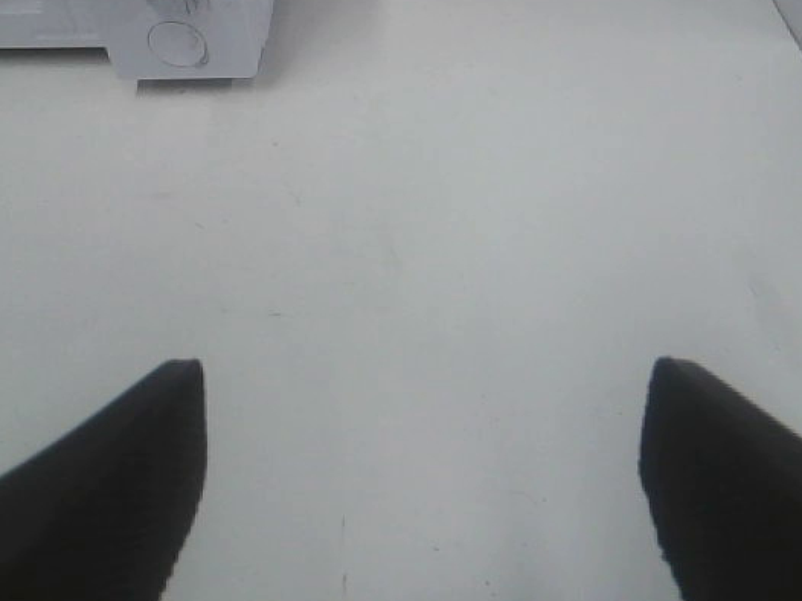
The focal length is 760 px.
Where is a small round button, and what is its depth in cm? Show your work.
Location: (177, 43)
Opposite edges: (150, 44), (205, 44)
Apparent span = 205 - 150 = 55 px
Physical span: about 3.5 cm
Depth = focal length * physical span / apparent span = 760 * 3.5 / 55 = 48.4 cm
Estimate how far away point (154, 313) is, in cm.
41.7
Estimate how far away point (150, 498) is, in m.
0.097
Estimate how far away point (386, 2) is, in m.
0.595
